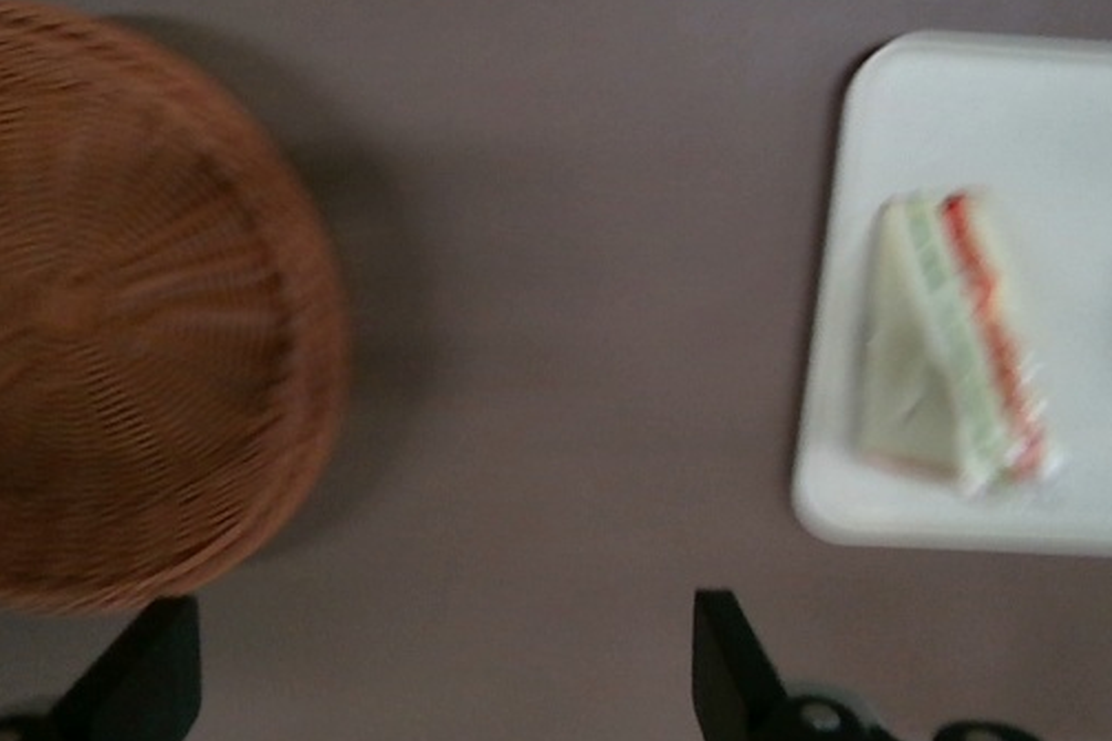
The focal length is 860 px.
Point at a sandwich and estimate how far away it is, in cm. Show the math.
Pixel: (951, 341)
Edge pixels: (889, 204), (970, 496)
Size in the image = sqrt((970 - 889)^2 + (496 - 204)^2) = 303 px
Actual size ≈ 15.7 cm
Distance = focal length * actual size / size in the image = 860 * 15.7 / 303 = 44.6 cm
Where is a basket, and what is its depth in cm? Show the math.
Pixel: (67, 301)
Edge pixels: (101, 21), (101, 607)
Size in the image = 607 - 21 = 586 px
Actual size ≈ 28.1 cm
Distance = focal length * actual size / size in the image = 860 * 28.1 / 586 = 41.2 cm
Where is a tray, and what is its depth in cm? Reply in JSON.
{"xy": [1090, 122], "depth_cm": 42.2}
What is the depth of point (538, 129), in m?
0.43
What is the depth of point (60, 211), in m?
0.42
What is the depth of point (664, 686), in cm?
49.7
